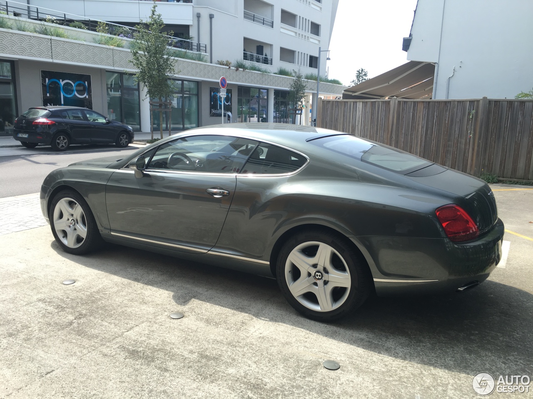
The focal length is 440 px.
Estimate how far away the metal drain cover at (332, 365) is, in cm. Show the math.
Edge pixels: (322, 364), (340, 366)
Real span ≈ 11.4 cm
Apparent span = √((340 - 322)² + (366 - 364)²) = 18 px
Depth = focal length · real span / apparent span = 440 · 11.4 / 18 = 278.7 cm
